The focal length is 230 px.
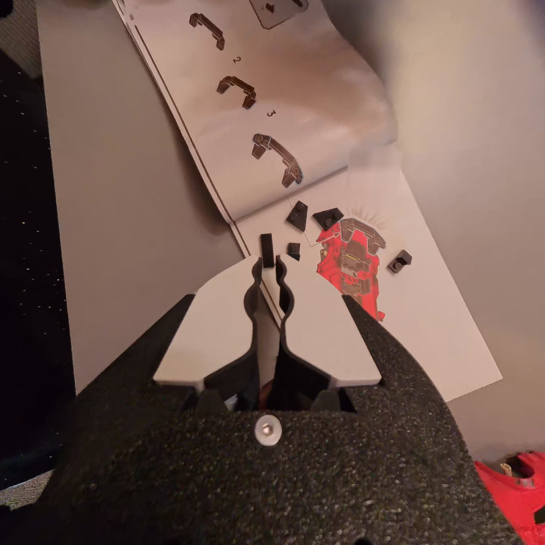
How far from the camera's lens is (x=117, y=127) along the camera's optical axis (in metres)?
0.169

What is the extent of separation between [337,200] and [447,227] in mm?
80

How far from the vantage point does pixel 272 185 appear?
5.74 inches

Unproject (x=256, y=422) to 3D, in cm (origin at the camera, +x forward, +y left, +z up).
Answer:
(5.2, 0.4, -3.4)

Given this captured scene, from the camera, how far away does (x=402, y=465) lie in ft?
0.148

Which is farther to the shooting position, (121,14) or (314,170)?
(121,14)

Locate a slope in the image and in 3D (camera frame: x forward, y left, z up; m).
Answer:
(400,261), at (0.160, -0.090, 0.008)

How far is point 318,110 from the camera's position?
0.473 feet

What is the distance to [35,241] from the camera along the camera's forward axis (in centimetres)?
16.5

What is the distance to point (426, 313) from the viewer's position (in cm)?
16.3

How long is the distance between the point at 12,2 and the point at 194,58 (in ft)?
0.493

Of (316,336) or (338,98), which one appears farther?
(338,98)

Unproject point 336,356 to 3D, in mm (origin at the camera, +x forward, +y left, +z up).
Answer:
(71, -20, -26)

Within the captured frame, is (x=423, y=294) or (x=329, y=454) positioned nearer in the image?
(x=329, y=454)

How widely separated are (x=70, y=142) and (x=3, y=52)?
0.263 ft

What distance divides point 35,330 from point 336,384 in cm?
21.1

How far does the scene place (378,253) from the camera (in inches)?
6.44

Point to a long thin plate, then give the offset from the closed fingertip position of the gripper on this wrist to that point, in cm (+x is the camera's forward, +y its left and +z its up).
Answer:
(266,250), offset (1.8, 0.3, 0.7)

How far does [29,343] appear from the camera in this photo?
0.524ft
